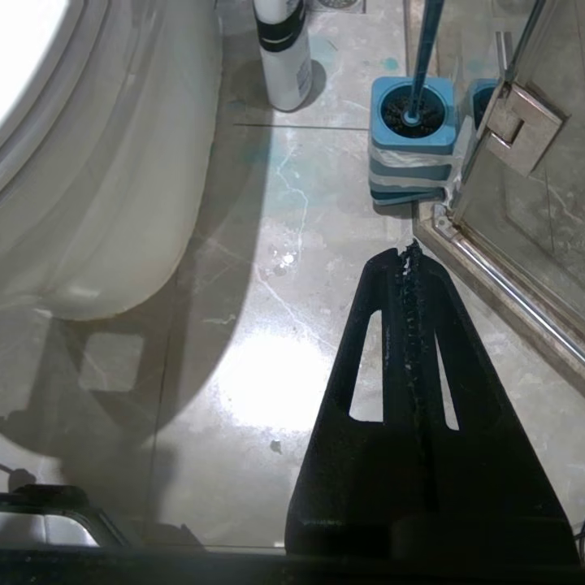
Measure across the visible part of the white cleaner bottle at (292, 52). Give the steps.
Physical span ≈ 6.9 cm
Endpoints: (261, 56), (309, 50)
Span in pixels = √((309 − 261)² + (56 − 50)²) = 48 px
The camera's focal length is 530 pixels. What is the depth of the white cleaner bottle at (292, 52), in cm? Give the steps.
Depth = focal length × physical span / span in pixels = 530 × 6.9 / 48 = 76.2 cm
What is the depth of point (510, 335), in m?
0.69
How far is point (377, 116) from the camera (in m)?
0.63
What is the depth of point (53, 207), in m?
0.34
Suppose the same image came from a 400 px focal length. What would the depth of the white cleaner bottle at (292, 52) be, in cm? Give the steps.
Depth = focal length × physical span / span in pixels = 400 × 6.9 / 48 = 57.5 cm
